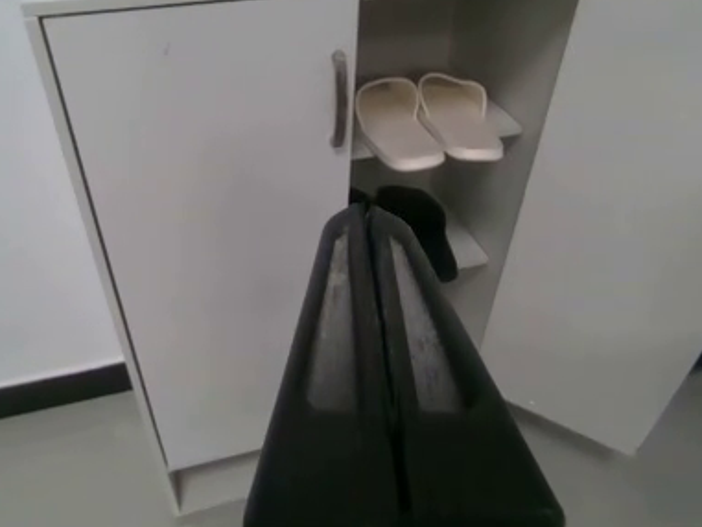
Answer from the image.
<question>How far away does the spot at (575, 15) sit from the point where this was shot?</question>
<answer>65.6 centimeters</answer>
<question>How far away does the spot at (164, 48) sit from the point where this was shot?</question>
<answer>50.0 centimeters</answer>
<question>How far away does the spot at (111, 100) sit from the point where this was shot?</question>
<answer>50.9 centimeters</answer>
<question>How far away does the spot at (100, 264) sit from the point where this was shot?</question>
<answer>61.1 centimeters</answer>
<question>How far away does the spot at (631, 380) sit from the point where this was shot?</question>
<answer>89.3 centimeters</answer>
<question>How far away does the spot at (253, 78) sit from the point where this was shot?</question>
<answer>54.9 centimeters</answer>
